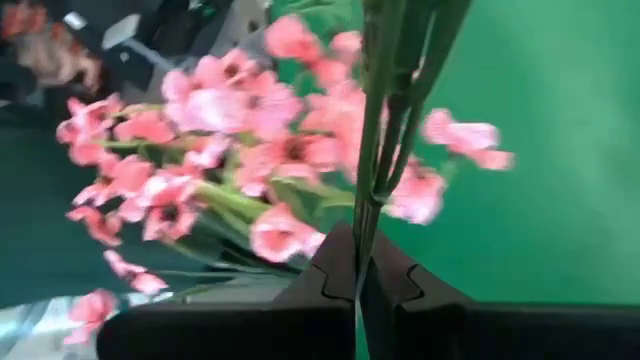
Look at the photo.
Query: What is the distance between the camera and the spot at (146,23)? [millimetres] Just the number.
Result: 1560
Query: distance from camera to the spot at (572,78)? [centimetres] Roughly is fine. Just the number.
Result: 37
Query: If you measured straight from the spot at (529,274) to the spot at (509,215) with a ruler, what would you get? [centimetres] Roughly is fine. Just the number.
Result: 7
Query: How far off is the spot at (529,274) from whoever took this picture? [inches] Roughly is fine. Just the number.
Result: 13
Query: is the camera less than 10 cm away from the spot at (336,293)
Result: yes
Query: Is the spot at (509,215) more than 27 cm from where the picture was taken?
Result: yes
